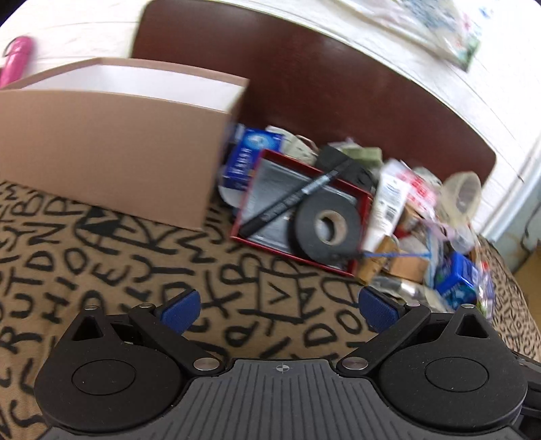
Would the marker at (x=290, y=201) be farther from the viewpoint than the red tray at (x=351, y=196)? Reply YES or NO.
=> NO.
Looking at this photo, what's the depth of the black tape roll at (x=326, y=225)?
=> Measured from the camera, the black tape roll at (x=326, y=225) is 27.4 cm away.
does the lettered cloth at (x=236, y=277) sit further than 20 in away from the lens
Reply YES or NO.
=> NO.
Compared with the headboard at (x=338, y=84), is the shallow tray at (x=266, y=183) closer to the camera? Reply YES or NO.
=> YES.
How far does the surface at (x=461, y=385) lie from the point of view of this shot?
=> The camera is separated from the surface at (x=461, y=385) by 4.2 cm.
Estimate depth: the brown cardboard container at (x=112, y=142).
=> The z-distance from the camera to the brown cardboard container at (x=112, y=142) is 16.4 cm.
